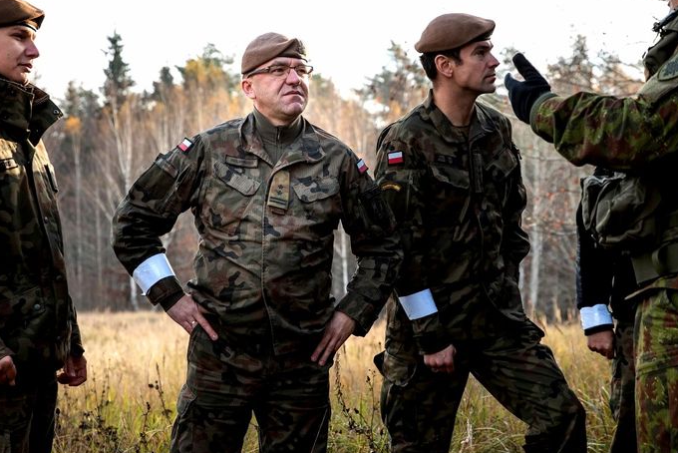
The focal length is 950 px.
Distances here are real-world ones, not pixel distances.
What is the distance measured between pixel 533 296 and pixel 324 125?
996 cm

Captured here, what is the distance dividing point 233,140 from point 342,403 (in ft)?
5.54

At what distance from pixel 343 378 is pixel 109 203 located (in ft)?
110

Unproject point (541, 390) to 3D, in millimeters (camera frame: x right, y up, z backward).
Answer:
(838, -677, -3867)

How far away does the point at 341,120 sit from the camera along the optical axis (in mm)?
35040

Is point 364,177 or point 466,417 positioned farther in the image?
point 466,417

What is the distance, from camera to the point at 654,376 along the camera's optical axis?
2.60 metres

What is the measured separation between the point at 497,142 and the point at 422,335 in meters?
0.95

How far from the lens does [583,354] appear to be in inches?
313

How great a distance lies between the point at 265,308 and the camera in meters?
3.65

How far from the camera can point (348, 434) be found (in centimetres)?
493

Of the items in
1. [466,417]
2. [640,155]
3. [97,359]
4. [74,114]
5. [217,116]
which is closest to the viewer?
[640,155]

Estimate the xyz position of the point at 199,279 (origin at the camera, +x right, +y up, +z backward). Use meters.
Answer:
(-0.54, -0.21, -3.75)

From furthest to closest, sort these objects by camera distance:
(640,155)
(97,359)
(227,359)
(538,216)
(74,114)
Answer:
(74,114) → (538,216) → (97,359) → (227,359) → (640,155)

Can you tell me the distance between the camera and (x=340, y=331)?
3.72 metres

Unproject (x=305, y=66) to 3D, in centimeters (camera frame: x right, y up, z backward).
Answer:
(-14, 66, -392)

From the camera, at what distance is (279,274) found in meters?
3.68

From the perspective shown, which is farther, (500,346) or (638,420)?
(500,346)

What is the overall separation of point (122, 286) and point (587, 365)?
36.6m

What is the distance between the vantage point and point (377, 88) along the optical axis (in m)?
40.6

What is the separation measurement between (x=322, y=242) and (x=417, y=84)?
14.2 metres

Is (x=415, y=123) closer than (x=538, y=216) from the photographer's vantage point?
Yes

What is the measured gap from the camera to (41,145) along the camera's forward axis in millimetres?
3856
